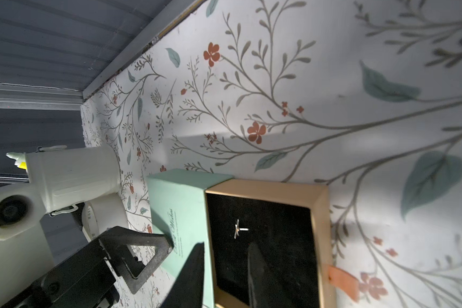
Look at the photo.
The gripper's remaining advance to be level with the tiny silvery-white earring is 28 mm.
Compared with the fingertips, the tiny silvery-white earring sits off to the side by 7 mm to the right.
